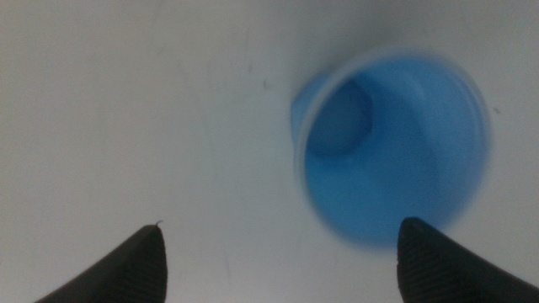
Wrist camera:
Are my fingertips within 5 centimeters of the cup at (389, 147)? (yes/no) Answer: no
